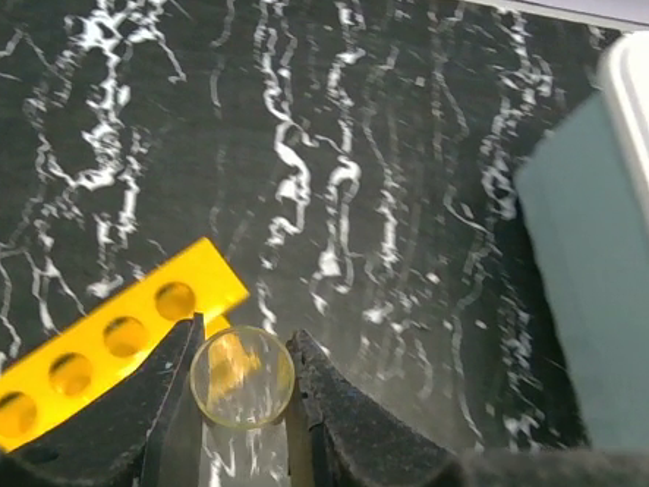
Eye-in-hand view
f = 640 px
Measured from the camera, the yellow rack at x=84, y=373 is 30.1 cm away.
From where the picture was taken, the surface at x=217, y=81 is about 47.6 cm away.
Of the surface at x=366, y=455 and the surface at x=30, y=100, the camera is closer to the surface at x=366, y=455.
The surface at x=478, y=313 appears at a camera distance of 48.1 cm.
